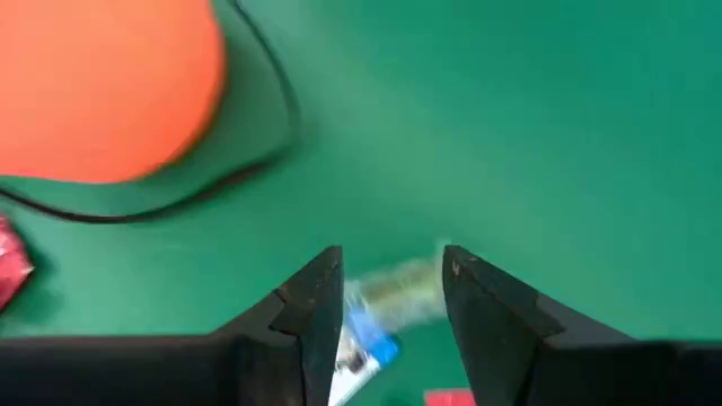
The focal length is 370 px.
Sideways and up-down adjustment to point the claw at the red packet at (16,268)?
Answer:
Translate 25.3 centimeters left and 7.9 centimeters down.
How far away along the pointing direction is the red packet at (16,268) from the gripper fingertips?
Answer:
Something like 12.7 centimeters.
